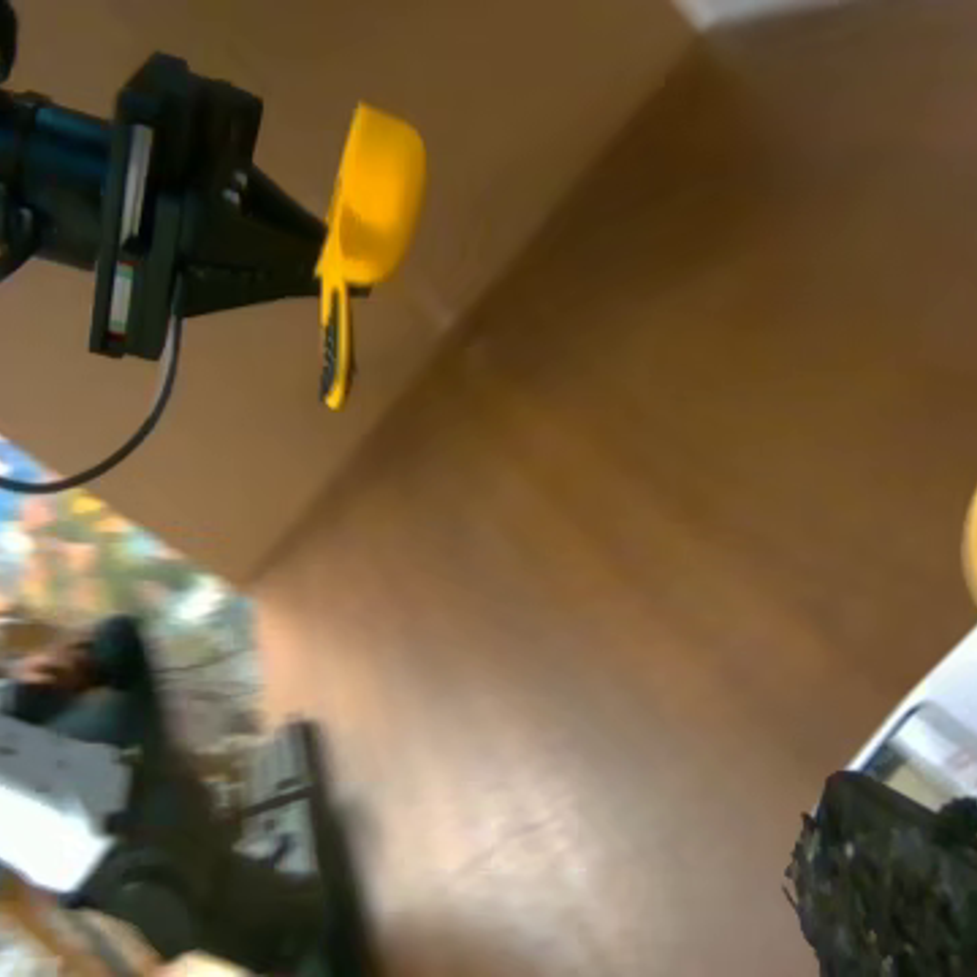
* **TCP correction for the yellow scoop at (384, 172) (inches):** 0.3 left, then 1.7 up
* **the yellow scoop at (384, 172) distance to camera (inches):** 12.6
